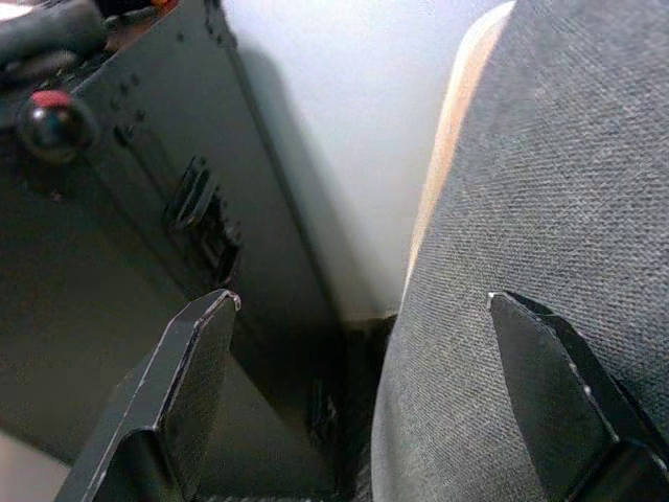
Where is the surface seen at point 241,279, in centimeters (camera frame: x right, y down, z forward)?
(-10.0, 3.1, 44.0)

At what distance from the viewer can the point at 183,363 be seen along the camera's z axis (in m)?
0.076

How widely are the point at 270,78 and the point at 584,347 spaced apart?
56.7 cm

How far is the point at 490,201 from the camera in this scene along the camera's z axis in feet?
0.437

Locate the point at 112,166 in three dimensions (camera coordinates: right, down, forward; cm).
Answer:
(-14.9, -5.5, 27.8)

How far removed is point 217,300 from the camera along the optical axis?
9.9 centimetres

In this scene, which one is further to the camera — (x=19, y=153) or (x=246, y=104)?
(x=246, y=104)

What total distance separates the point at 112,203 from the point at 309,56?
1.173 ft

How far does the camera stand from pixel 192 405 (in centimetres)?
7.7

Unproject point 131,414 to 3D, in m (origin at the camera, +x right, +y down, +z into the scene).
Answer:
(-0.032, 0.026, 0.066)

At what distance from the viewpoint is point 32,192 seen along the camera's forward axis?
0.272m

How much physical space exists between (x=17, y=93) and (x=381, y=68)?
1.306 ft

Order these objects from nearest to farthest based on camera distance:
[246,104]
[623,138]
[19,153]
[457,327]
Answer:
[623,138]
[457,327]
[19,153]
[246,104]

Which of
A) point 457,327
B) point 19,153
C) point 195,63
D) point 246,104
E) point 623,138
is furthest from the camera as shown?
point 246,104

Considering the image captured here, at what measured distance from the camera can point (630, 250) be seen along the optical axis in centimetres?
9.1

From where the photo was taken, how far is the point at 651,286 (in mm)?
88

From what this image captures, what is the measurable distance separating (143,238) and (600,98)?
293 millimetres

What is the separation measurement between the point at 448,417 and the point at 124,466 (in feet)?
0.383

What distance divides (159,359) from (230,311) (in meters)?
0.029

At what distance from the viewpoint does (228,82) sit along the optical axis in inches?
19.08

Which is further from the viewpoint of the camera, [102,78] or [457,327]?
[102,78]

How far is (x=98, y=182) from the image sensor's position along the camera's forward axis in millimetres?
268

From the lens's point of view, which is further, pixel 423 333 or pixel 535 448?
pixel 423 333
